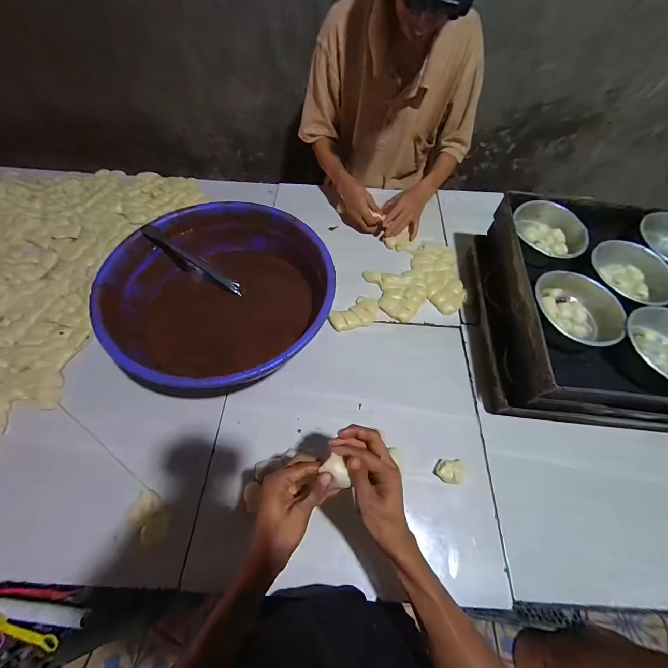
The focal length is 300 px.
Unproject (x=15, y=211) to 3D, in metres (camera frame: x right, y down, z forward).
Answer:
(-0.828, -0.320, 0.775)

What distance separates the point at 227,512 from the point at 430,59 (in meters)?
1.061

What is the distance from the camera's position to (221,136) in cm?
113.1

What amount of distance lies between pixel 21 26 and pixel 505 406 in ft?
4.647

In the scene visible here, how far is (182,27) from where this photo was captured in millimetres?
906

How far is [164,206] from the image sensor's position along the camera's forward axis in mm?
869

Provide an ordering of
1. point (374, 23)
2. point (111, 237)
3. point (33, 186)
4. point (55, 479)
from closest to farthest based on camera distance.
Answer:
point (55, 479) < point (374, 23) < point (111, 237) < point (33, 186)

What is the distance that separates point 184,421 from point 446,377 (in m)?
0.594

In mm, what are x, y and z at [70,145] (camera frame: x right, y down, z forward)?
(-811, -578, 916)

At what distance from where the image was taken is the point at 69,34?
2.618 feet

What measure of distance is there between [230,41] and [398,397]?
4.026 ft

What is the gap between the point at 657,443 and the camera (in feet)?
2.300

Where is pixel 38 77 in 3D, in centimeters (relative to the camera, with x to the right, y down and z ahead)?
(-78.8, -68.3, 79.4)

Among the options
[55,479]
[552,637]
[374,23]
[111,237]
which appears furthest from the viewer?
[552,637]

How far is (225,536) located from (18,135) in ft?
3.877

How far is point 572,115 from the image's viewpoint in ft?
3.502

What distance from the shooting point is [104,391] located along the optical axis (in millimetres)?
562

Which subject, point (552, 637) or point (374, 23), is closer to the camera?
point (374, 23)

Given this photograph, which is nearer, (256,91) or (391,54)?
(391,54)

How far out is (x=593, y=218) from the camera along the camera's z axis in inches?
34.75

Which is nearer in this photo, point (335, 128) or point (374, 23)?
point (374, 23)

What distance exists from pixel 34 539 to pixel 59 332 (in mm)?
374

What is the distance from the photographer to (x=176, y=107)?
1.032 metres
